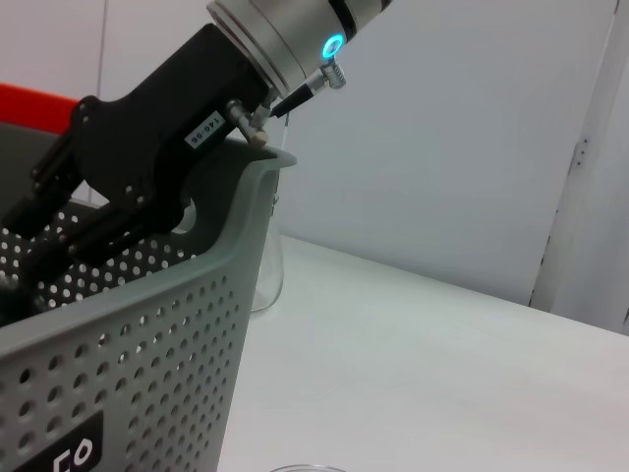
[INFO] shallower of pixel (178,409) and the bin at (147,375): bin at (147,375)
[INFO] real distance the bin at (147,375) to pixel (221,280) (cm): 5.9
[INFO] d(pixel (376,442), pixel (513,345)) (cm): 28.9
[INFO] sensor-to-pixel (522,442) distance (cm): 45.9
